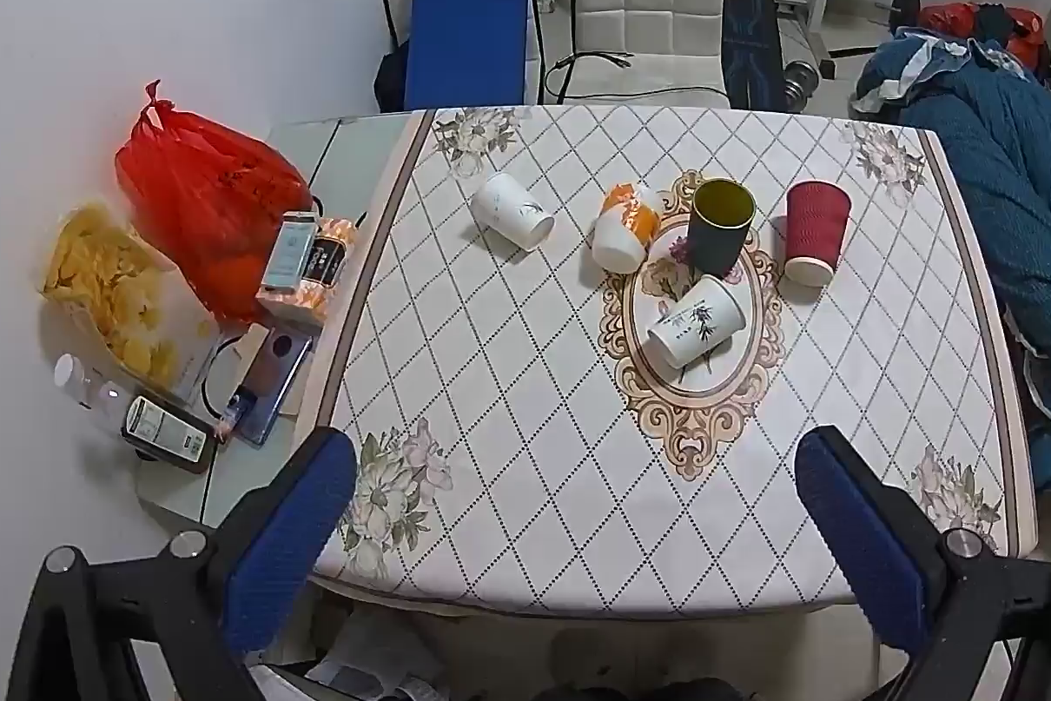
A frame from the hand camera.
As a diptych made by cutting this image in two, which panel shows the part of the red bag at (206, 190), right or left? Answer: Left
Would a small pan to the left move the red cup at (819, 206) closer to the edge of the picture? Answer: Yes
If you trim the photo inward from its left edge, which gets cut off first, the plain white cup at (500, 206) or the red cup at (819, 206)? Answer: The plain white cup
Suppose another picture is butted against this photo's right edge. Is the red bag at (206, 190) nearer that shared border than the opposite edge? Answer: No
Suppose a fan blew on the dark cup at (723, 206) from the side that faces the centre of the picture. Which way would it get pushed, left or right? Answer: Right
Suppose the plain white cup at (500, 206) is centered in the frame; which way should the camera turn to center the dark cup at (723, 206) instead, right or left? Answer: Right
